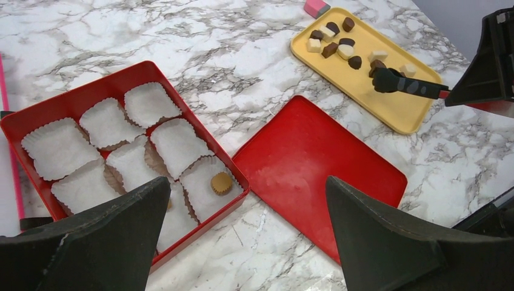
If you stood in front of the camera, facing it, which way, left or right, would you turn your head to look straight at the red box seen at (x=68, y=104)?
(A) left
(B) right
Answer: (B) right
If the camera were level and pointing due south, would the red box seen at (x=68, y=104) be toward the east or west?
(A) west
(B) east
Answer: (B) east
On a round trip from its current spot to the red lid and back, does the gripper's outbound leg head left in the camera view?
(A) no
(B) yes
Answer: (A) no
